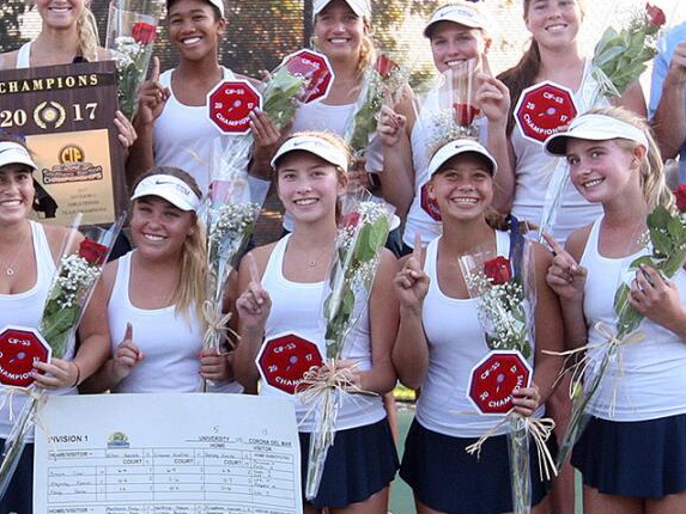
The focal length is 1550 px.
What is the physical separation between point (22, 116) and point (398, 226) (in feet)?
3.91

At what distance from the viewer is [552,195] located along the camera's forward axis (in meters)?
4.66

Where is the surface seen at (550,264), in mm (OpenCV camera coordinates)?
(564, 22, 4364)

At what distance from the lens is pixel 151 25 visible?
5014 millimetres

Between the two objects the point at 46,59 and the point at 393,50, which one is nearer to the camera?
the point at 46,59

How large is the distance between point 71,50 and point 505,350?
170 centimetres

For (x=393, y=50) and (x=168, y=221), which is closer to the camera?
(x=168, y=221)

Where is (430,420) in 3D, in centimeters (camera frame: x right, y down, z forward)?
(24, 46, 438)

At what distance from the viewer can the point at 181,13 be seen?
4820mm

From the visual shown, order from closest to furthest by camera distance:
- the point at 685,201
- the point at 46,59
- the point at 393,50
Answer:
the point at 685,201, the point at 46,59, the point at 393,50

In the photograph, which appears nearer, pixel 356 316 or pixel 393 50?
pixel 356 316

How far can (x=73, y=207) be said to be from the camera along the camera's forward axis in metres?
4.64

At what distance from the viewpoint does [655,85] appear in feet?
16.2

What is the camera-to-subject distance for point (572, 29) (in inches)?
193

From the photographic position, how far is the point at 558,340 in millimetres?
4377

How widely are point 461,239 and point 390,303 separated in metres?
0.27

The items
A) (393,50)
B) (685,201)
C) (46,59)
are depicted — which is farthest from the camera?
(393,50)

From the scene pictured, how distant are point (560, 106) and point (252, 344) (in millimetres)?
1173

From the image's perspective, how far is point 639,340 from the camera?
422 cm

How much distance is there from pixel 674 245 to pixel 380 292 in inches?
31.2

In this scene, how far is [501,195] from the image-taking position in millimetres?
4831

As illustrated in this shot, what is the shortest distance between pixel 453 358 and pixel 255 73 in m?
3.55

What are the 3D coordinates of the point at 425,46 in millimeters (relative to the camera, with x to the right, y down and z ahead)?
(399, -1036, 7708)
